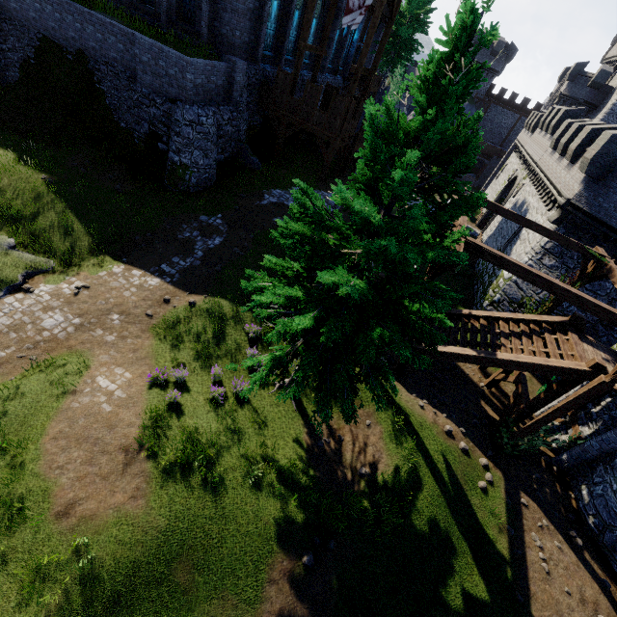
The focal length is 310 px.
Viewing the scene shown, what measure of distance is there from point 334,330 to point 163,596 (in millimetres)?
7470

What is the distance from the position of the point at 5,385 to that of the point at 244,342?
7.50m

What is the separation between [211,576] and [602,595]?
40.0ft

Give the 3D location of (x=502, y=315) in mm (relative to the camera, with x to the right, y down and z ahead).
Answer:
(8771, 326, 13930)

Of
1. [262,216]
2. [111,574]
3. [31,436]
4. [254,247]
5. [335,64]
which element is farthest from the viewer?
[335,64]

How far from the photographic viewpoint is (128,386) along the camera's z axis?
10.2 m

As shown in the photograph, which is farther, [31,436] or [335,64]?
[335,64]

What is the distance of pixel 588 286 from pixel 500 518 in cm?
1305

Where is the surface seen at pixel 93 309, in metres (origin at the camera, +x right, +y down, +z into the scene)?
(-8.63, 0.06, 12.35)

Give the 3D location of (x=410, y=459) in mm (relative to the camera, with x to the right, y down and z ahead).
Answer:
(3554, 5273, 10781)

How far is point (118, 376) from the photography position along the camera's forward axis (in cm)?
1048

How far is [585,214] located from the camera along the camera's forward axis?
51.4 feet

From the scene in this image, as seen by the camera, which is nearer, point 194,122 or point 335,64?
point 194,122

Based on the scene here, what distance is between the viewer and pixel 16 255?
12.9 m

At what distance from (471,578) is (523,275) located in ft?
30.2

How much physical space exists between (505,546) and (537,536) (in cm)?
135

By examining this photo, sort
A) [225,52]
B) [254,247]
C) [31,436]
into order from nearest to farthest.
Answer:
[31,436], [254,247], [225,52]

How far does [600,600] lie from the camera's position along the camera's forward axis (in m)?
9.67

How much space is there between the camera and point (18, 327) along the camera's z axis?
11.1 meters

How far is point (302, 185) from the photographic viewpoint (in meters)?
6.34

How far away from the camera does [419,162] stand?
5.99 m

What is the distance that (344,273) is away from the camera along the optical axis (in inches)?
245

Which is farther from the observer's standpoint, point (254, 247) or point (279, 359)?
point (254, 247)
